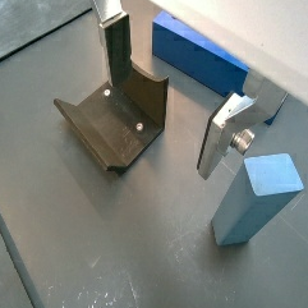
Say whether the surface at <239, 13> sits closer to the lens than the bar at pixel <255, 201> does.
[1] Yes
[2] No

[1]

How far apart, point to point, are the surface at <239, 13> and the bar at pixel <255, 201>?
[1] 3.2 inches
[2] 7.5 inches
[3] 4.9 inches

[3]

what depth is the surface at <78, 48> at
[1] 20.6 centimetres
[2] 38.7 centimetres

[2]

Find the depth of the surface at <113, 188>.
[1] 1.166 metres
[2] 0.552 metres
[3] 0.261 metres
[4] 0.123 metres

[3]

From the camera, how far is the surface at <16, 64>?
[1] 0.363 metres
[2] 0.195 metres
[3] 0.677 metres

[1]

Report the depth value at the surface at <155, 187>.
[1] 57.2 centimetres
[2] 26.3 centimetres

[2]

